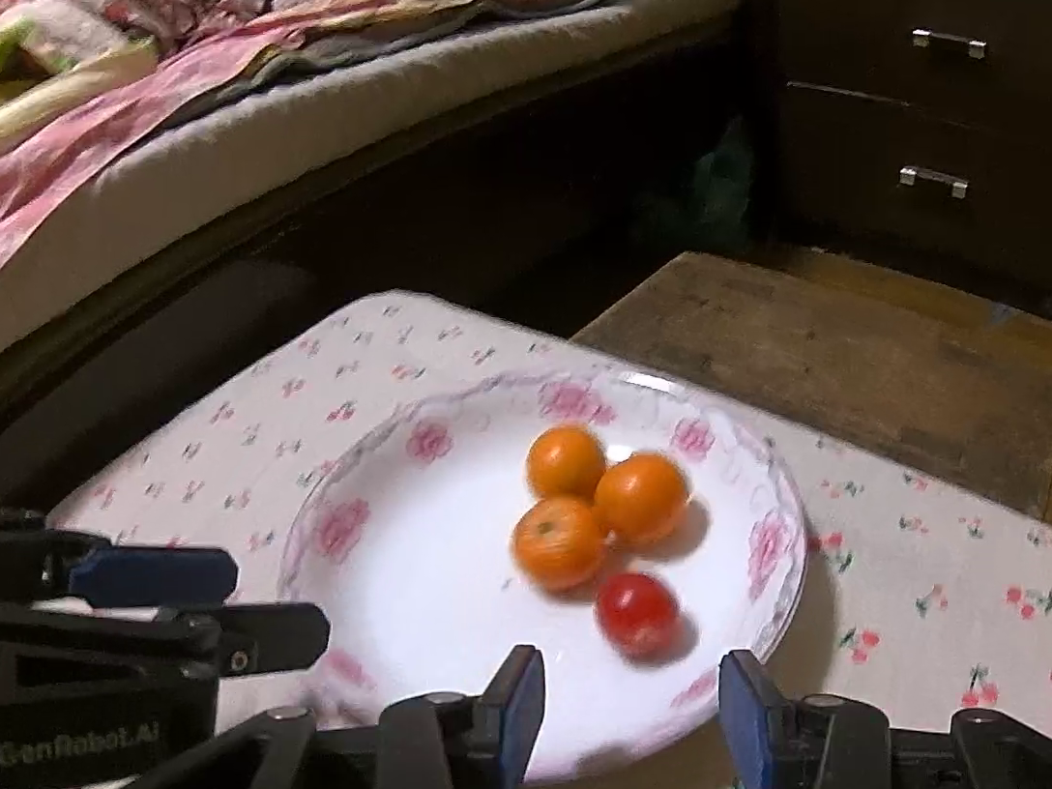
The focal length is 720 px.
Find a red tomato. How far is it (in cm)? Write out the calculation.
Position in the image: (635, 609)
Edge pixels: (637, 572), (637, 657)
Size in the image = 657 - 572 = 85 px
Real size ~ 2.7 cm
Depth = focal length * real size / size in the image = 720 * 2.7 / 85 = 22.9 cm
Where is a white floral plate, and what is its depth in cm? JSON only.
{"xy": [399, 543], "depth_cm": 27.4}
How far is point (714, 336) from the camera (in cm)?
40.7
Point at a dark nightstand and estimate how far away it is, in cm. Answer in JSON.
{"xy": [958, 102], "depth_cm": 74.2}
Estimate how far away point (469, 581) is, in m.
0.264
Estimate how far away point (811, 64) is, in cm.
81.5
